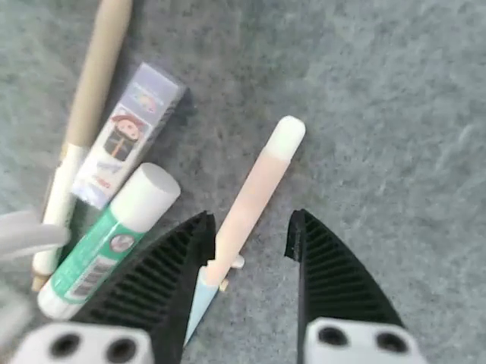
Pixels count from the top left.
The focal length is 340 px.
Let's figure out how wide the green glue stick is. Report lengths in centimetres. 1.8 cm
